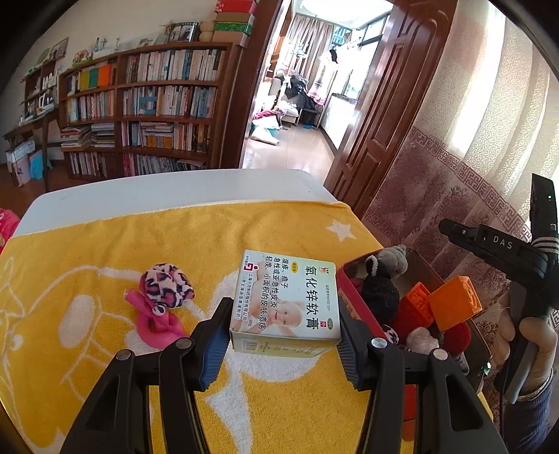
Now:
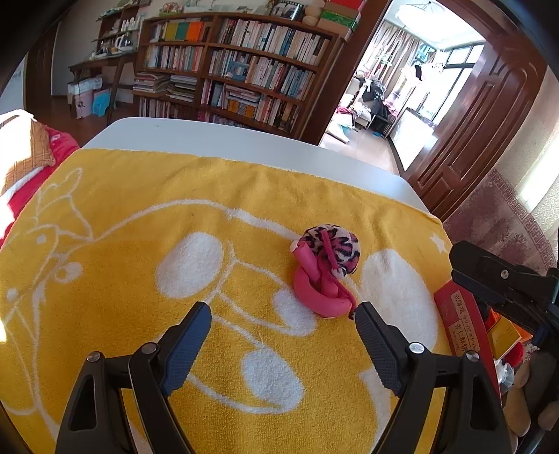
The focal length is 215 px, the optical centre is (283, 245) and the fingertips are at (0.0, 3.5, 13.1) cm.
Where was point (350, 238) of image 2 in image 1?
[156, 278]
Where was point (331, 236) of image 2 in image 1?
[144, 280]
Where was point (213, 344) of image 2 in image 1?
[90, 377]
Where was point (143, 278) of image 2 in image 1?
[52, 337]
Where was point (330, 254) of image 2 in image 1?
[145, 296]
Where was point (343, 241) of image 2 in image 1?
[150, 282]
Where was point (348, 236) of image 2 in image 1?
[154, 277]
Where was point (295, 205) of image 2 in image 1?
[154, 247]
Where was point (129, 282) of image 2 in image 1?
[46, 342]
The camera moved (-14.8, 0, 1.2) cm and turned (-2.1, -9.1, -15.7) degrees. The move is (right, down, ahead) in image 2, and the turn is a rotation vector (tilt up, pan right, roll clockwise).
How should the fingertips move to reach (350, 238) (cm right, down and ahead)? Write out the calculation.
Same point in image 1: (156, 278)
Lens distortion: too large to triangulate
Estimated depth ~ 17.7 cm
Right of the camera ~ 5.7 cm
Down from the camera ~ -0.7 cm
From the fingertips = (right, down, depth) - fingertips = (5.7, -0.7, 17.7) - (0.0, 3.5, 13.1) = (5.7, -4.2, 4.6) cm
Between the fingers? no
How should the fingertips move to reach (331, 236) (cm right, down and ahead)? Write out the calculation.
Same point in image 1: (144, 280)
Lens distortion: too large to triangulate
Estimated depth ~ 18.1 cm
Right of the camera = (x - centre x) * depth / focal length = (331 - 283) * 18.1 / 215 = 4.0 cm
Down from the camera = (y - centre y) * depth / focal length = (236 - 245) * 18.1 / 215 = -0.8 cm
From the fingertips = (right, down, depth) - fingertips = (4.0, -0.8, 18.1) - (0.0, 3.5, 13.1) = (4.0, -4.3, 5.0) cm
Between the fingers? no
